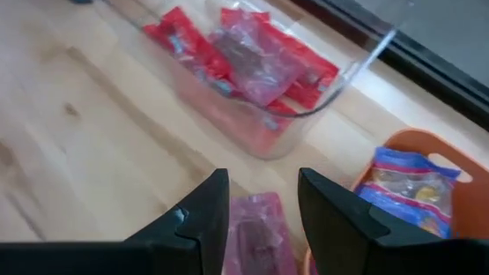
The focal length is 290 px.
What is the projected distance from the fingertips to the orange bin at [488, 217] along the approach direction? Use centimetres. 8.4 centimeters
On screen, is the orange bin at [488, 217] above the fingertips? no
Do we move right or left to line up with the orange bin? right
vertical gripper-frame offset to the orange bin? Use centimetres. down 7.7 centimeters
